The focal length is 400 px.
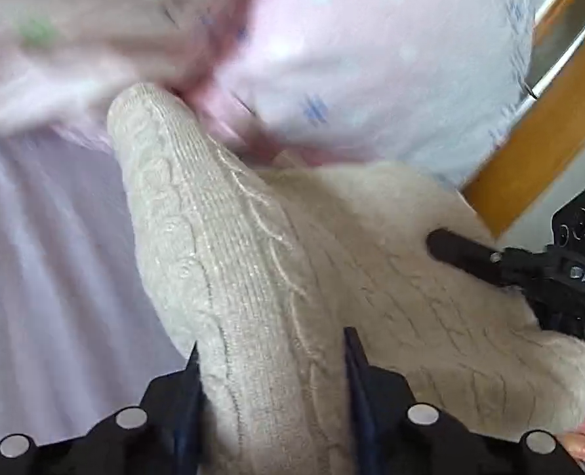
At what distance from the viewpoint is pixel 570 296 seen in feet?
0.503

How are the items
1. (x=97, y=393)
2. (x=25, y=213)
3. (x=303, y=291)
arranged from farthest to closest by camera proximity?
(x=25, y=213) > (x=97, y=393) > (x=303, y=291)

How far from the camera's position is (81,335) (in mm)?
166

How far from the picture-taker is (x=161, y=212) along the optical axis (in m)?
0.134

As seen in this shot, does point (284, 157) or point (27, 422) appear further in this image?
point (284, 157)

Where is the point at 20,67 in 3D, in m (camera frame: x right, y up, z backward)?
(-0.164, 0.106, -0.190)

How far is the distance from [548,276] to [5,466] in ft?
0.669

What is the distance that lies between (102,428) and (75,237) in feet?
0.518

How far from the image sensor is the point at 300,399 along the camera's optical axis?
3.69 inches

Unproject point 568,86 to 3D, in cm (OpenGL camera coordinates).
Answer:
(123.9, 68.4, -140.5)

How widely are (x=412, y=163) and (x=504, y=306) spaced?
307 mm

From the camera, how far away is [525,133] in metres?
1.562

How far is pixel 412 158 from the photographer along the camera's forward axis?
456mm

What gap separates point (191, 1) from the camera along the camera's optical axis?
0.823 ft

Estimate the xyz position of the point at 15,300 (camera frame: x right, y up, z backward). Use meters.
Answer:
(-0.129, -0.029, -0.155)

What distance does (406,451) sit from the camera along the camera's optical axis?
2.87 inches

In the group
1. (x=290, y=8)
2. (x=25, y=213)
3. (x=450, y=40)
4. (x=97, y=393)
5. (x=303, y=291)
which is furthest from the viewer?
(x=450, y=40)

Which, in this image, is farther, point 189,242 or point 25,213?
point 25,213

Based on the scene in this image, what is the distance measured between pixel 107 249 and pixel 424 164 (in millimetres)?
386

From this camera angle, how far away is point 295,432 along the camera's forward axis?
0.292 feet

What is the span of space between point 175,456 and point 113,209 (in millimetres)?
192

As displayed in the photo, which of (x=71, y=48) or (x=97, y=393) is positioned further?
(x=71, y=48)

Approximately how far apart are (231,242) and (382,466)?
3.03 inches
